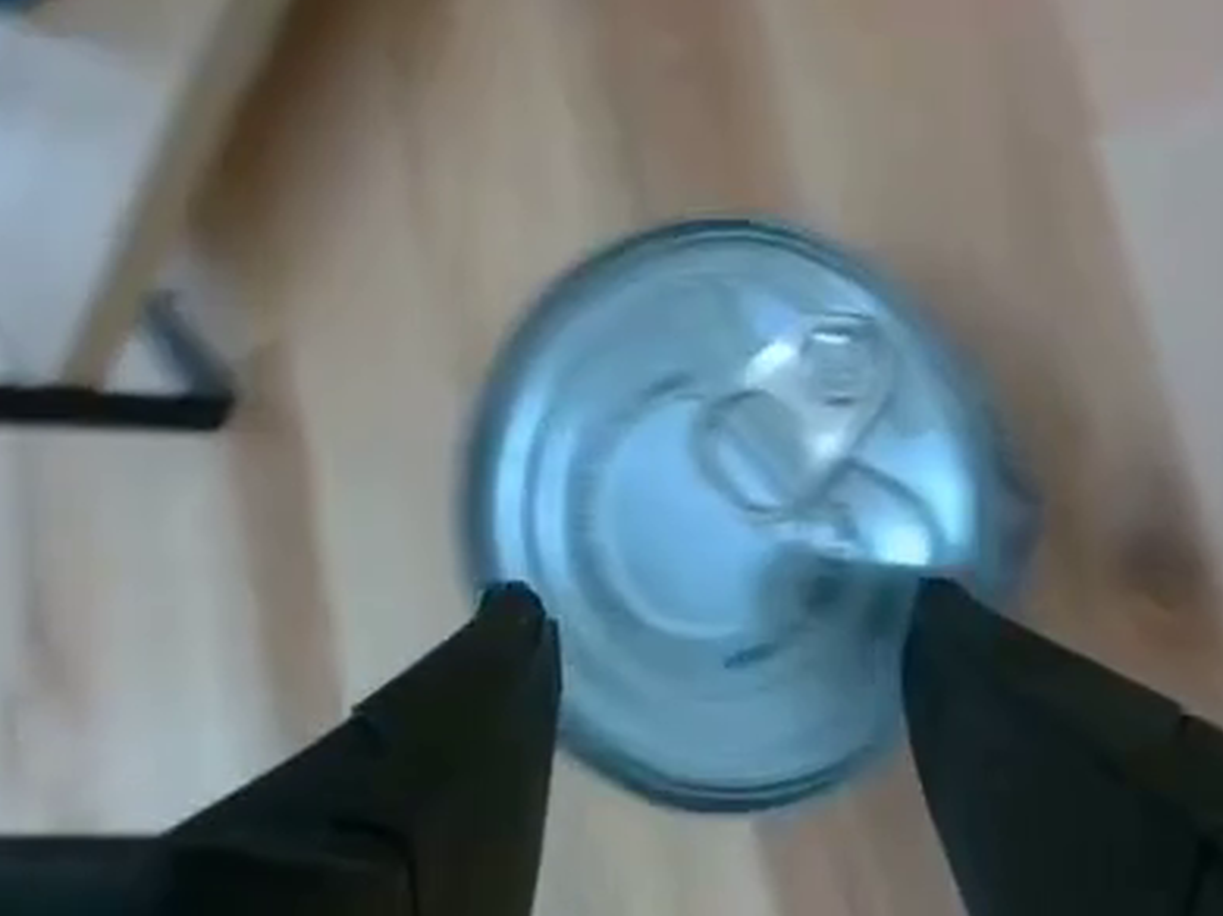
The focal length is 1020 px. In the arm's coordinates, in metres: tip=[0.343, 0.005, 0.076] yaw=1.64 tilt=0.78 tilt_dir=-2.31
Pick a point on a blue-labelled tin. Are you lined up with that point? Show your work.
Blue-labelled tin: at (738, 516)
Spot straight below the gripper: (797, 639)
Gap right in the image ≈ -0.005 m
Gap up in the image ≈ 0.015 m
Image right, in the arm's axes = (cos(yaw), sin(yaw)) = (cos(1.64), sin(1.64)) = (-0.069, 0.998)
Image up, in the arm's axes = (-sin(yaw), cos(yaw)) = (-0.998, -0.069)
Move = gap right × image right + gap up × image up = -0.005 × (-0.069, 0.998) + 0.015 × (-0.998, -0.069) = (-0.015, -0.006) m
Target = tip + move = (0.343, 0.005) + (-0.015, -0.006) = (0.328, -0.001) m
Distance to move = √((-0.015)² + (-0.006)²) = 0.016 m
Lined up (within 0.02 m)? 0.016 < 0.02, so yes
